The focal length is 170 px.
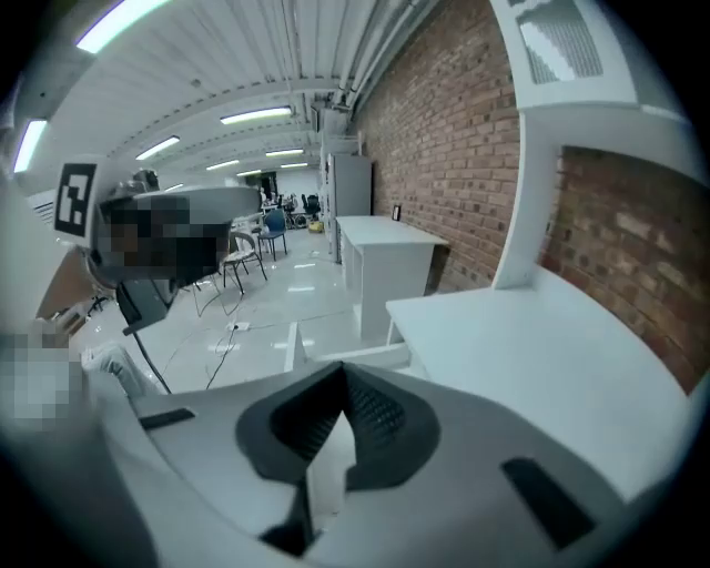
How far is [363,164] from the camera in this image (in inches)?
75.16

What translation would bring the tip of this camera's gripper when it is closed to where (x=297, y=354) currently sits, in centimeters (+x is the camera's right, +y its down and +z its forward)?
(-8.7, 8.8, 20.0)

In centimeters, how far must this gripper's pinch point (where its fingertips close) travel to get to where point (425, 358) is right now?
20.8

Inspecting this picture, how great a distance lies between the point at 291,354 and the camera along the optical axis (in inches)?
10.91

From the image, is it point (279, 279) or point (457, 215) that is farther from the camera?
point (279, 279)

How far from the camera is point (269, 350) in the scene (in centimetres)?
115.2

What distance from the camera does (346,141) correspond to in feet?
7.12

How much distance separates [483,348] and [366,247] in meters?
0.74

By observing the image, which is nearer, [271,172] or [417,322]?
[417,322]

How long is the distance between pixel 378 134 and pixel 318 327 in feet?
7.62

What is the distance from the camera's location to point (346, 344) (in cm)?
121.2

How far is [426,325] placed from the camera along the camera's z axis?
0.31m

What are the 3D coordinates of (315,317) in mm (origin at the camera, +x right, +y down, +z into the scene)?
(-273, 316, 1470)

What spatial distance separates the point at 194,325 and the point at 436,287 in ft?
7.31

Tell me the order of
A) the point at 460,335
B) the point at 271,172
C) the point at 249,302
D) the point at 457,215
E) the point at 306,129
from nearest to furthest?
the point at 460,335 < the point at 457,215 < the point at 249,302 < the point at 306,129 < the point at 271,172

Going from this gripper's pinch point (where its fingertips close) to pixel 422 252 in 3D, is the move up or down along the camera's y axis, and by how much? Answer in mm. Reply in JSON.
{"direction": "up", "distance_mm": 240}

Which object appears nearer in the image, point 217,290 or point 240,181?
point 217,290

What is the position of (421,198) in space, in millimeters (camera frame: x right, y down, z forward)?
(598, -677, 1187)

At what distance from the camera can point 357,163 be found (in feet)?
6.21

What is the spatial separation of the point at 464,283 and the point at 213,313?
2219mm

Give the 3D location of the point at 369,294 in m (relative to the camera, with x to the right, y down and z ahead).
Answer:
(0.154, 0.077, 1.067)

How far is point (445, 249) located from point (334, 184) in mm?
1643

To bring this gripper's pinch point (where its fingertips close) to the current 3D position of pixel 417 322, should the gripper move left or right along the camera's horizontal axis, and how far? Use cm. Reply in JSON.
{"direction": "right", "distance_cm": 15.3}

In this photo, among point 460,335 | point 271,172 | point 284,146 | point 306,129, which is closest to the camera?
point 460,335

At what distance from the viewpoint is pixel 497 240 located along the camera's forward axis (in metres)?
0.63

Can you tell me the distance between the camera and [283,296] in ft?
5.77

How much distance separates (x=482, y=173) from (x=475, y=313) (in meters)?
0.79
